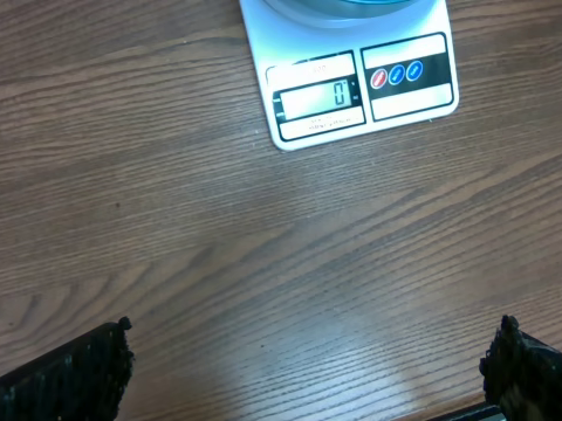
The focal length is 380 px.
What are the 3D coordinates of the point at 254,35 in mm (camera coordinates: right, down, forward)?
(-19, -129, 282)

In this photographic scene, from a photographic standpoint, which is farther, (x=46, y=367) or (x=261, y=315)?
(x=261, y=315)

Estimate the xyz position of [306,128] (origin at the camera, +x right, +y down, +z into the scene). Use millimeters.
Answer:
(20, -64, 293)

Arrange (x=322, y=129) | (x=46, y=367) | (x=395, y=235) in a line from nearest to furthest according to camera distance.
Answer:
(x=46, y=367), (x=322, y=129), (x=395, y=235)

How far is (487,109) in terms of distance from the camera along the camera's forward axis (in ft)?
1.00

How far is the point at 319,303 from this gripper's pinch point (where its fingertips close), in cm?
23.2

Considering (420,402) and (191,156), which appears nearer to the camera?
(191,156)

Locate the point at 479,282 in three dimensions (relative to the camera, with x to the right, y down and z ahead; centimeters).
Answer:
(17.5, 6.4, 32.0)

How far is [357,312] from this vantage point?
322 millimetres

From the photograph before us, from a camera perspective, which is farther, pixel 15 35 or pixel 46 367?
pixel 15 35

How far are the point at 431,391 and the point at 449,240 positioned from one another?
13.8 centimetres

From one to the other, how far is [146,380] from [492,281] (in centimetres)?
30.9

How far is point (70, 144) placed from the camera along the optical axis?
0.31m

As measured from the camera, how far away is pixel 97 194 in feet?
1.02

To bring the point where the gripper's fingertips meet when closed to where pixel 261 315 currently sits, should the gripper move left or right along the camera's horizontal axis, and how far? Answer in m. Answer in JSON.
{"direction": "left", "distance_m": 0.024}

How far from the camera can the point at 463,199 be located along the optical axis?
1.028 ft

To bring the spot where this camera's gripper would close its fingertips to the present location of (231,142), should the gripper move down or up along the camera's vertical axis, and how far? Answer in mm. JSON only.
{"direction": "up", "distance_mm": 88}

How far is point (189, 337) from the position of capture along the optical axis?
32.4cm

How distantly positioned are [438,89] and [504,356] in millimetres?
250

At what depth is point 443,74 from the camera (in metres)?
0.29

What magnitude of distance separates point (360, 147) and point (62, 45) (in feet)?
0.79

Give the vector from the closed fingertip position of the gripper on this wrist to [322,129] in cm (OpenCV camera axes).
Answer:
(2.5, -9.7, 19.9)

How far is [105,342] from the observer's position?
90 mm

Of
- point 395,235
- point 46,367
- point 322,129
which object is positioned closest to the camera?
point 46,367

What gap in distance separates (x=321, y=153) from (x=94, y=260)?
20.1 cm

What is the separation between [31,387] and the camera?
0.07m

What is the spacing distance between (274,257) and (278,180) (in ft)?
0.21
